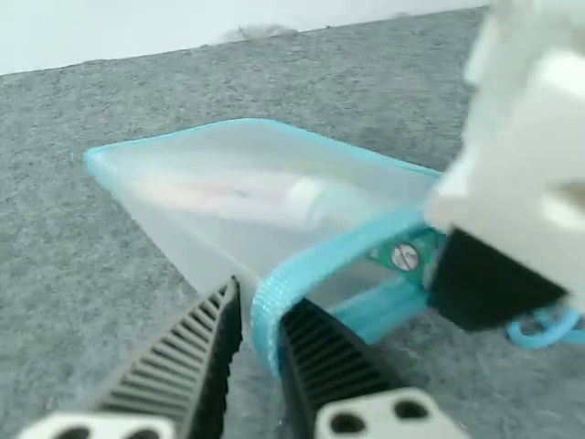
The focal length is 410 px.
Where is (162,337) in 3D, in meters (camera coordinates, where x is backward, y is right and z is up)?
(-0.097, -0.030, -0.027)

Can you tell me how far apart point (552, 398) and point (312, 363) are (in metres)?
0.17

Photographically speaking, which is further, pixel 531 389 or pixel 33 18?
pixel 33 18

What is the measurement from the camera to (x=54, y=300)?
0.749ft

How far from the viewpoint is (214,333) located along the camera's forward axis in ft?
0.33

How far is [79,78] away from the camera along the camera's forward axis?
38.5 cm

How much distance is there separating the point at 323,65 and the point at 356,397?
359 mm

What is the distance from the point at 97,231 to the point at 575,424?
0.908 feet

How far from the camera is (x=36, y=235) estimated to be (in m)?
0.26

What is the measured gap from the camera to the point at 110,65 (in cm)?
40.0

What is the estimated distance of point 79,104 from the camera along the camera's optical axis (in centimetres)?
35.7

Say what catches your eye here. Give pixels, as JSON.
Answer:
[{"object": "pouch", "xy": [229, 183]}]

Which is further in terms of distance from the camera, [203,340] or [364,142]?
[364,142]

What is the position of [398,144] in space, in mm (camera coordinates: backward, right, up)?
(-310, 81, 57)

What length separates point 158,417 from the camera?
0.249 feet

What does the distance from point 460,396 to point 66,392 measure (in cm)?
18.6

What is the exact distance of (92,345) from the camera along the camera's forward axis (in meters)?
0.21

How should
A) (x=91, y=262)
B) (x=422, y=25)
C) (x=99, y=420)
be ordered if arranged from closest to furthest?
(x=99, y=420), (x=91, y=262), (x=422, y=25)
